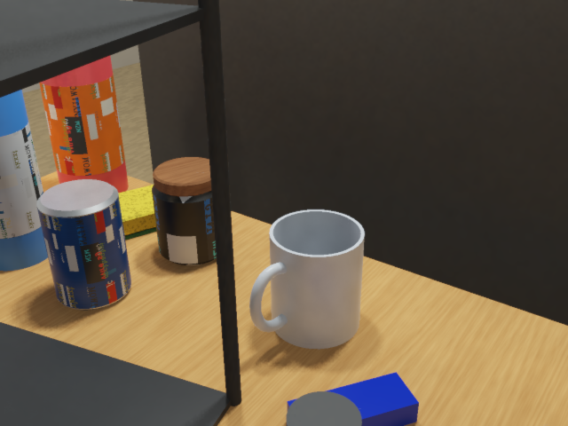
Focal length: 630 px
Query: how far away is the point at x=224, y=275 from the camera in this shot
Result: Roughly 17.5 inches.
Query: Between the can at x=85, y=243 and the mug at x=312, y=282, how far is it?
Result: Roughly 8.4 inches.
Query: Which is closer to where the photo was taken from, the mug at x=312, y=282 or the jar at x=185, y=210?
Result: The mug.
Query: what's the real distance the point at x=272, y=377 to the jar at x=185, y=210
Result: Roughly 8.0 inches.
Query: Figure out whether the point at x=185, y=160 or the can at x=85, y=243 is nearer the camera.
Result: The can at x=85, y=243.
